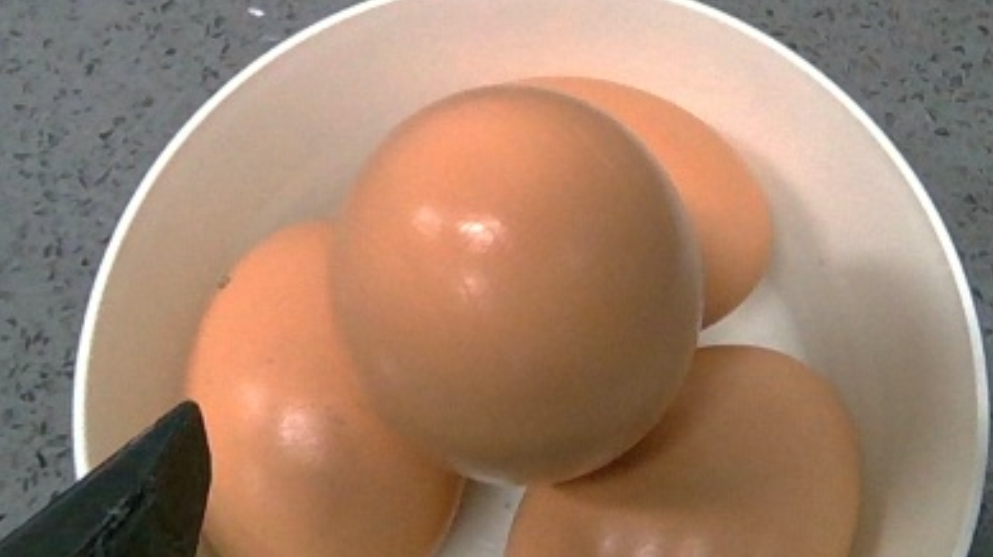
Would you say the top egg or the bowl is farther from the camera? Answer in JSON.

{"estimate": "bowl"}

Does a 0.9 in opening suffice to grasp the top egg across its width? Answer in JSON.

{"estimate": false}

